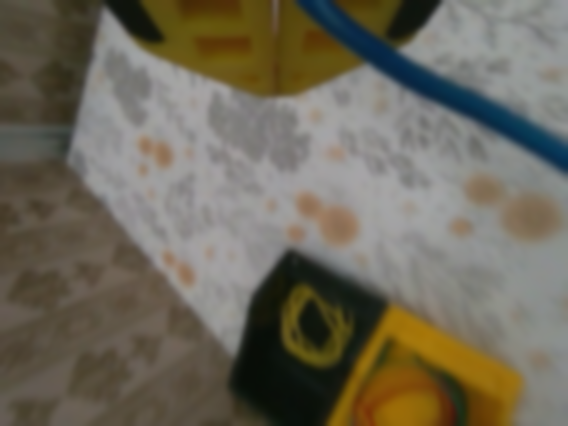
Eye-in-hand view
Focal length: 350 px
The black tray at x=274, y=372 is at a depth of forty-four centimetres.
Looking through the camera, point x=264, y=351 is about forty-five centimetres away.
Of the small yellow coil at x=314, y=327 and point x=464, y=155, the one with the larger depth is the small yellow coil at x=314, y=327.
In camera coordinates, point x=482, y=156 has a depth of thirty centimetres.
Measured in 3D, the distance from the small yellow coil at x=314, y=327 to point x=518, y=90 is thirty-one centimetres.
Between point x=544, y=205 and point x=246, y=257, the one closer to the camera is point x=544, y=205.
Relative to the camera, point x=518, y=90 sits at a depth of twenty-seven centimetres.
